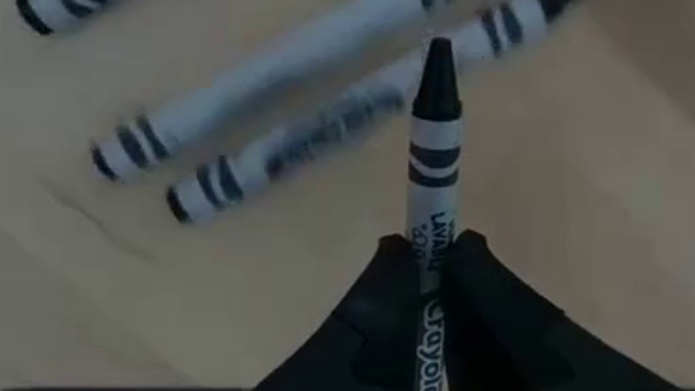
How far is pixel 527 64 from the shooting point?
0.117 meters

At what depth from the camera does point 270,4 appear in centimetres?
11.2

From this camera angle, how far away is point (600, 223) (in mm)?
128

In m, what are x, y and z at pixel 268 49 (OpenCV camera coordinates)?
(-0.015, -0.028, 0.114)

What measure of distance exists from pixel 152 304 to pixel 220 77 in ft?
0.159

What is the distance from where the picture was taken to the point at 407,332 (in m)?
0.071

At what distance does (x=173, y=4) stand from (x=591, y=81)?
0.082 meters

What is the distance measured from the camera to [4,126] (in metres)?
0.115

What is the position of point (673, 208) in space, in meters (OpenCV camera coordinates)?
(0.070, 0.003, 0.128)

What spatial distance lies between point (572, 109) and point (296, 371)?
0.085 meters

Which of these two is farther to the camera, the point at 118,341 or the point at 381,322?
the point at 118,341

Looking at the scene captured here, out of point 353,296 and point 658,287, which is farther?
point 658,287

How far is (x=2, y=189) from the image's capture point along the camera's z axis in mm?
119

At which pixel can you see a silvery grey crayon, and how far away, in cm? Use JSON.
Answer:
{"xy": [431, 139], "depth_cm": 9.0}

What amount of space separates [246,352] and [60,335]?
3.8cm

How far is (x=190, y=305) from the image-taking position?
0.127 metres

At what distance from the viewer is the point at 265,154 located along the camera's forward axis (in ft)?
0.381

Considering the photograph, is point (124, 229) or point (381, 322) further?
point (124, 229)
